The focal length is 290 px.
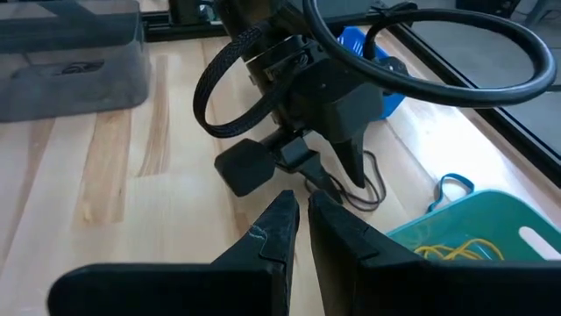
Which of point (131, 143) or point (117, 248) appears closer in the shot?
point (117, 248)

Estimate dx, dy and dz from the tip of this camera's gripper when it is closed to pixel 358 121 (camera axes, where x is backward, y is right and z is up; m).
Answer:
(-0.081, 0.042, 0.042)

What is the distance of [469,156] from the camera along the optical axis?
33.3 cm

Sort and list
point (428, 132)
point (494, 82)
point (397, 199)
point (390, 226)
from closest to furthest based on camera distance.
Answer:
point (390, 226) < point (397, 199) < point (428, 132) < point (494, 82)

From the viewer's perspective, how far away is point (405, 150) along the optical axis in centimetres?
33.4

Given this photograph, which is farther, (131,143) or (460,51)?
(460,51)

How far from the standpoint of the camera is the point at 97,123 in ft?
1.108

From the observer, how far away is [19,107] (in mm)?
318

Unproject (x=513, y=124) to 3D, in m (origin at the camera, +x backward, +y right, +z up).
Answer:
(-0.350, 0.291, 0.040)

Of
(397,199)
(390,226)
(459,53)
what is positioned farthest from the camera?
(459,53)

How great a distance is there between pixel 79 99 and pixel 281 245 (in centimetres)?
36.2

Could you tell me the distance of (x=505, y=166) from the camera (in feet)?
1.068

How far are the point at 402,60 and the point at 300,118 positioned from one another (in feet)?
1.123

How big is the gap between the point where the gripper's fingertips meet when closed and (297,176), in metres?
0.193

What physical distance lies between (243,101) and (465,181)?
0.909 feet

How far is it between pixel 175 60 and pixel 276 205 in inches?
16.29

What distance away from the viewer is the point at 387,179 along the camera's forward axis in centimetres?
30.5

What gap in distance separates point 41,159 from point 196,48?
0.269m

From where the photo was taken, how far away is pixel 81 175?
0.943 ft

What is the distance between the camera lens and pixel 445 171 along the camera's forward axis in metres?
0.316

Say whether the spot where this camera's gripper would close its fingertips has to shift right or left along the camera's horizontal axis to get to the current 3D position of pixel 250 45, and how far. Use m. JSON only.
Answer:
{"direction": "left", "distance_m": 0.030}

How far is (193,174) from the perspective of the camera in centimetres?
29.7

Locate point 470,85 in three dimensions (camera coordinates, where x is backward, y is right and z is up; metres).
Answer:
(-0.400, 0.271, 0.100)

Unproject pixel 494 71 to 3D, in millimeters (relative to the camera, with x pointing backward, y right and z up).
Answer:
(-2073, 1586, 621)

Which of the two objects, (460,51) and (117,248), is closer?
(117,248)

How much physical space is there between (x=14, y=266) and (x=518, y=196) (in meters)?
0.474

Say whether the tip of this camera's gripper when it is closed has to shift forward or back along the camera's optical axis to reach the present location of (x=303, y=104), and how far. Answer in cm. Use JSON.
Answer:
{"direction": "forward", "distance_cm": 9.1}
